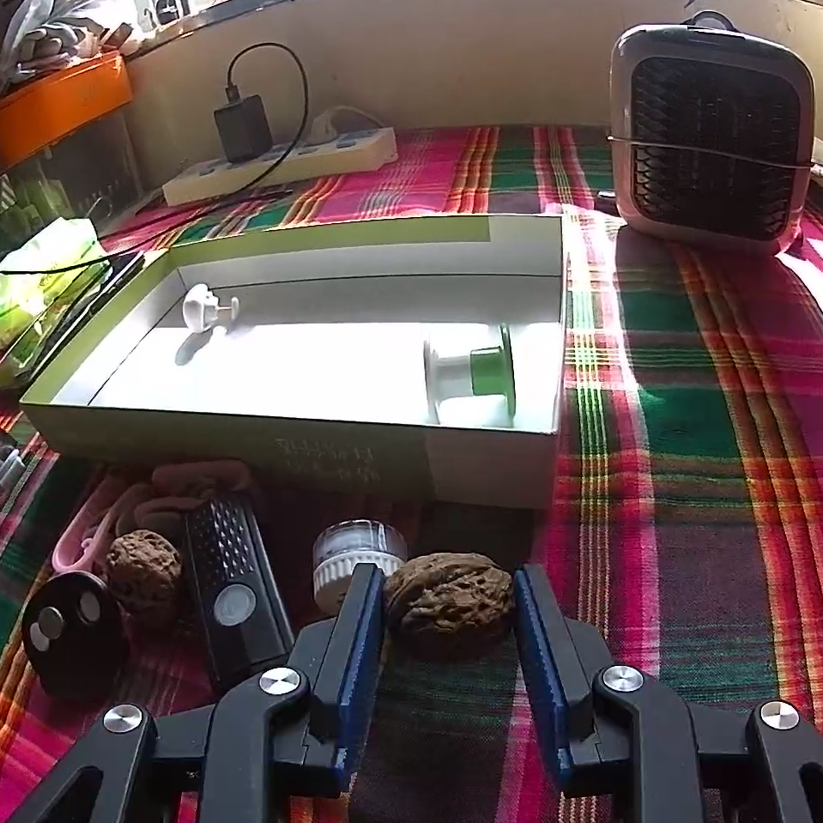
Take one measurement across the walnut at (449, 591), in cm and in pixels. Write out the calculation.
Physical size ≈ 2.4 cm
Edge pixels: (449, 553), (449, 661)
Size in the image = 661 − 553 = 108 px
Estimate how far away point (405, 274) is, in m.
0.273
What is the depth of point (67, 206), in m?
0.454
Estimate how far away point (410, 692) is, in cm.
13.3
